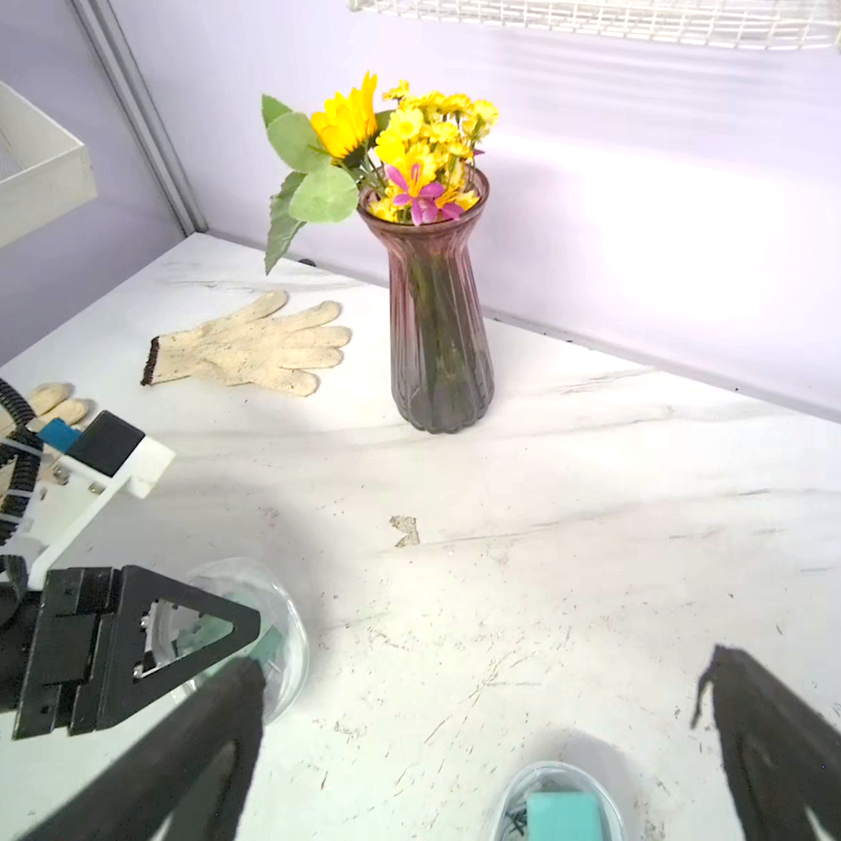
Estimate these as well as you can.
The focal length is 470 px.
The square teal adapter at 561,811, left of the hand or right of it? Right.
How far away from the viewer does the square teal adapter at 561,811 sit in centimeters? 26.5cm.
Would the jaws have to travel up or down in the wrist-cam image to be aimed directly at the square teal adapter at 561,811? Down.
